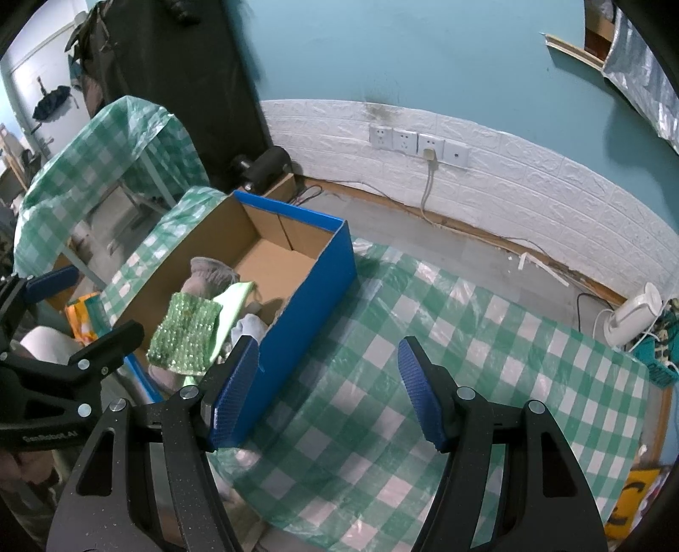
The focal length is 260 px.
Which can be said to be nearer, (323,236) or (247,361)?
(247,361)

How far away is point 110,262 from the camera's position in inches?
45.90

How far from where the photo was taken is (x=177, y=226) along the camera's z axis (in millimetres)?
555

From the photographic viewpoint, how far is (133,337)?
0.372ft

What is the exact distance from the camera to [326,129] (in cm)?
85.9

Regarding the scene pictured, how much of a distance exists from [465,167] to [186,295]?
794 mm

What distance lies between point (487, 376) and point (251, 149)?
1.117 meters

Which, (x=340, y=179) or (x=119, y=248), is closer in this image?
(x=340, y=179)

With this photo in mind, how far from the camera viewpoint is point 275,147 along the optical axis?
0.989 m

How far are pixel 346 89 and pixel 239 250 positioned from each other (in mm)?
629

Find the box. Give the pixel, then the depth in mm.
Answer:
(314, 306), 304 mm

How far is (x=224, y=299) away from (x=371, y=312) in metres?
0.197

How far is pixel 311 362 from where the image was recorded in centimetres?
32.0

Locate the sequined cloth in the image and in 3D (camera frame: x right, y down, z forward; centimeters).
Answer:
(185, 338), at (-17.5, 7.7, 27.9)

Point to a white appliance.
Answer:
(632,314)

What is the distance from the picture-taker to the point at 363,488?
0.733 feet

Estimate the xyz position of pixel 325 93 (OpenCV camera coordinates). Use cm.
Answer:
(-1.1, -61.2, 73.3)

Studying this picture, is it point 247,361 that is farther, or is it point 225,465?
point 225,465

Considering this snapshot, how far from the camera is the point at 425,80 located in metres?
0.529

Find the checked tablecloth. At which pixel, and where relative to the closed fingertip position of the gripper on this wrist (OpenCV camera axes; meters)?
[467, 361], offset (0.178, 0.075, 0.162)

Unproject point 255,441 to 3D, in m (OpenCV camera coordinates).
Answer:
(-0.090, 0.205, 0.267)
